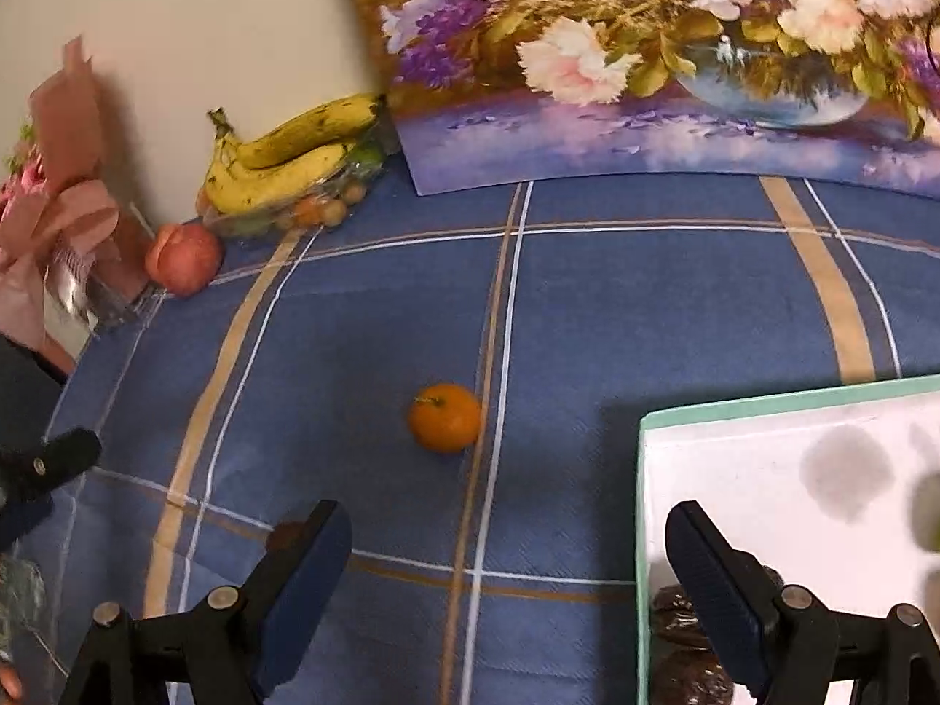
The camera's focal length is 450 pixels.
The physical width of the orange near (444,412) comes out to 4 centimetres.
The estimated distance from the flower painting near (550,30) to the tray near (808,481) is 33 centimetres.
